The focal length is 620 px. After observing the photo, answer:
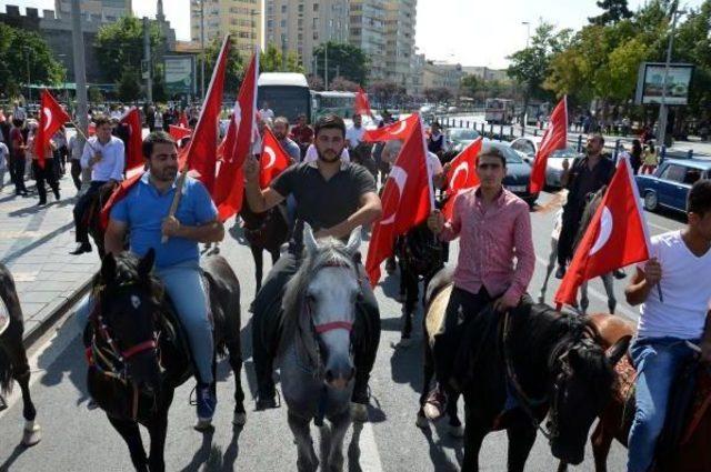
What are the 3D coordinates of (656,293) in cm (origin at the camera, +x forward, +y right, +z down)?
(368, 179, 34)

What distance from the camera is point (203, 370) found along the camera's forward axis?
4516 millimetres

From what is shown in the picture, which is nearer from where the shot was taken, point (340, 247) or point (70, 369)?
point (340, 247)

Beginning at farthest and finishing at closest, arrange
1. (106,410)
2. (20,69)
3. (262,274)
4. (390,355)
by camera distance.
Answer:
(20,69), (262,274), (390,355), (106,410)

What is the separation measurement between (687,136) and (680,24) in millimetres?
9556

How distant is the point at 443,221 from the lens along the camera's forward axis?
4.70 meters

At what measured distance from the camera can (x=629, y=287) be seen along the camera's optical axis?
12.4 feet

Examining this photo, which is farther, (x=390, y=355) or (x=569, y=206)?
(x=569, y=206)

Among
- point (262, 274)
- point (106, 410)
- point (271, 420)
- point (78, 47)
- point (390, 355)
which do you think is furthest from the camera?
point (78, 47)

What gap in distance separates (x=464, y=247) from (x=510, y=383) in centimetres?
109

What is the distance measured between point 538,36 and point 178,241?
5829 cm

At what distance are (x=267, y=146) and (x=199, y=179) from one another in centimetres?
376

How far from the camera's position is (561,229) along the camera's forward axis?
9078 millimetres

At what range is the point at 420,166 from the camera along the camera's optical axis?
5496 millimetres

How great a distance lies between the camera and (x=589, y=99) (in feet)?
156

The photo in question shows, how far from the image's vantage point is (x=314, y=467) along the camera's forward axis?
4164 millimetres

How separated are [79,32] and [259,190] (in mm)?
10795

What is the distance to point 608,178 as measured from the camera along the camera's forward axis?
28.8 feet

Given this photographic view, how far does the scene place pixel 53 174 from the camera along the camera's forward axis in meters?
15.1

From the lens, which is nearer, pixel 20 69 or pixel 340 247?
pixel 340 247

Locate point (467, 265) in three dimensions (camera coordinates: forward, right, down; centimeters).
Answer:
(446, 81, 22)

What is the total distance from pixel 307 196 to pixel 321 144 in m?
0.40

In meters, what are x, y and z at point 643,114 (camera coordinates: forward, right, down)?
(45.38, 21.21, -8.91)
